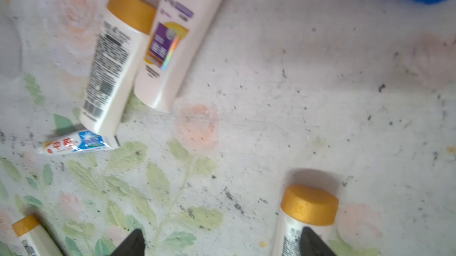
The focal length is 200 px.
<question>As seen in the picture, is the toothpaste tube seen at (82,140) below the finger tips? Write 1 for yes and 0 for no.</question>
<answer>0.</answer>
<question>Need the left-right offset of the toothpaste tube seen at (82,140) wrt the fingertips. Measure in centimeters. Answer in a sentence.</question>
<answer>To line the gripper up with the toothpaste tube seen at (82,140), it needs to move 15.2 centimetres left.</answer>
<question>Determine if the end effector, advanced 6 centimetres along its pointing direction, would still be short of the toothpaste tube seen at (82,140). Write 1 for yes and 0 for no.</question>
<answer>1</answer>
